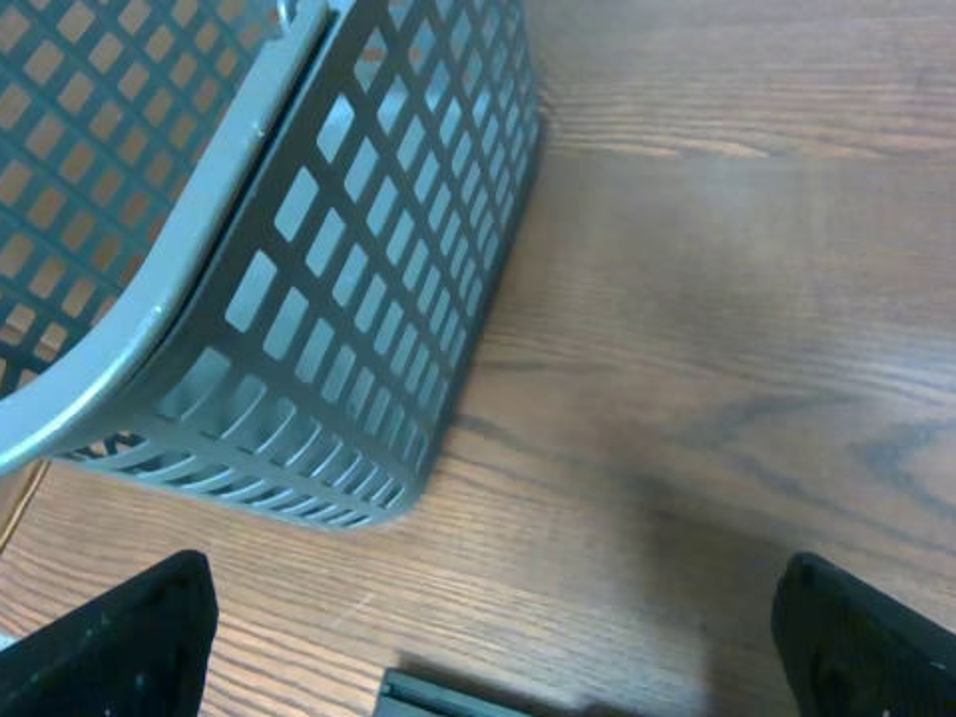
Depth-wise, along the approach, the grey basket located at <172, 291> lies in front of the fingers by 8.0 cm.
The horizontal and vertical correction to target the grey basket located at <172, 291> is 7.8 cm to the left and 1.7 cm up.
